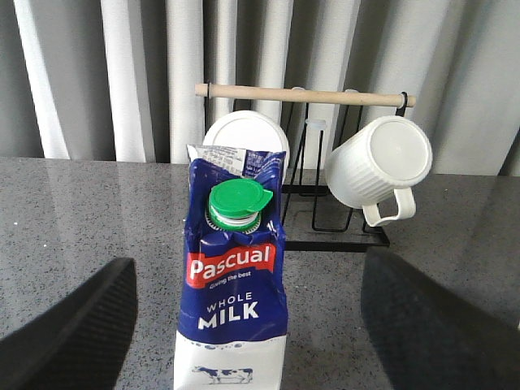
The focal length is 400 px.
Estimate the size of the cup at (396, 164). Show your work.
Real size: about 11.2 cm
Edge pixels: (345, 204), (428, 141)
Size in the image = sqrt((428 - 345)^2 + (204 - 141)^2) = 104 px
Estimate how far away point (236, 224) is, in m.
0.21
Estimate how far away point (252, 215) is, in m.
0.21
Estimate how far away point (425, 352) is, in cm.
7.8
